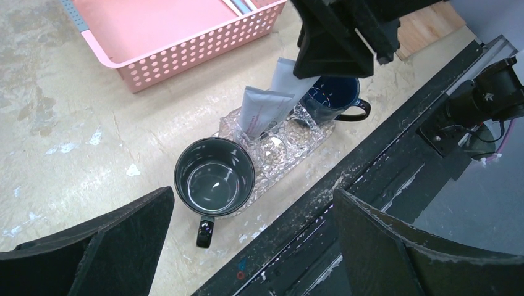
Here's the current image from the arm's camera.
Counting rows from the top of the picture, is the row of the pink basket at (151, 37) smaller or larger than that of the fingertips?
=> smaller
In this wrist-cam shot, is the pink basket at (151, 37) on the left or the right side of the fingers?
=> left
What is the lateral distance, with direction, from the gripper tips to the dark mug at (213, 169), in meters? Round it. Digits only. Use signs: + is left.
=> 0.07
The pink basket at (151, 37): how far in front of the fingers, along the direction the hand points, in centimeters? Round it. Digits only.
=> 34
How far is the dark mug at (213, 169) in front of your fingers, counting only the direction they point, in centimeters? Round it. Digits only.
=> 15
